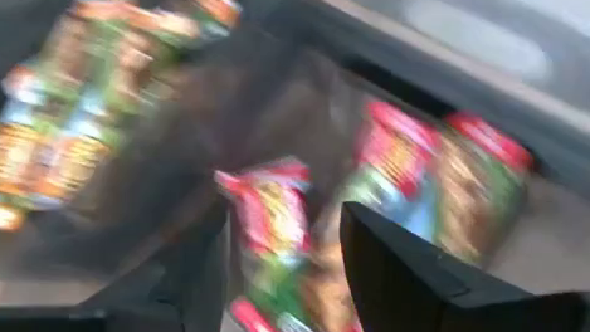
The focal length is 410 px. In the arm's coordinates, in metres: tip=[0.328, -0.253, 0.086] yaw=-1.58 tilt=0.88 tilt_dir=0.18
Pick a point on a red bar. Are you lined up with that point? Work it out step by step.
Red bar: at (271, 229)
Where the gripper would land if lowered straight down: (310, 275)
Error right in the picture: about -0.015 m
Error up in the picture: about 0.020 m
Picture right, in the arm's axes = (cos(yaw), sin(yaw)) = (cos(-1.58), sin(-1.58)) = (-0.009, -1.000)
Picture up, in the arm's axes = (-sin(yaw), cos(yaw)) = (1.000, -0.009)
Move = error right * picture right + error up * picture up = -0.015 * (-0.009, -1.000) + 0.020 * (1.000, -0.009) = (0.020, 0.015) m
Target = tip + move = (0.328, -0.253) + (0.020, 0.015) = (0.348, -0.238) m
Length of the move = sqrt(0.020^2 + 0.015^2) = 0.025 m
Lined up (within 0.02 m)? 0.025 >= 0.02, so no
